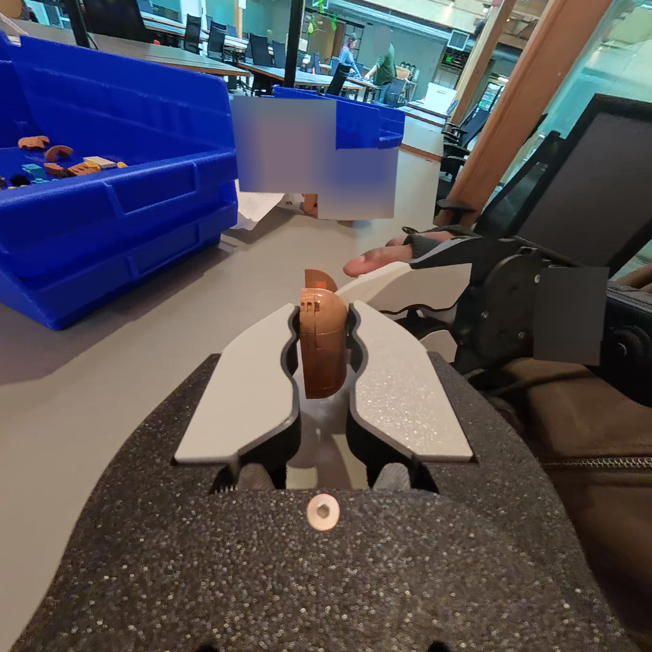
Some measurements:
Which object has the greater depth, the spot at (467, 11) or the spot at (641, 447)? spot at (467, 11)
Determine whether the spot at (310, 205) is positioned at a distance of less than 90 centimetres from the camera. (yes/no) yes
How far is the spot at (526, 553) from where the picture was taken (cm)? 4.8
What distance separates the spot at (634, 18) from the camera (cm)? 304.0
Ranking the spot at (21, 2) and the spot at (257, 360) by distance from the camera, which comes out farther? spot at (21, 2)
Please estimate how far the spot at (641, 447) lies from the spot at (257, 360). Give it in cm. 22.8
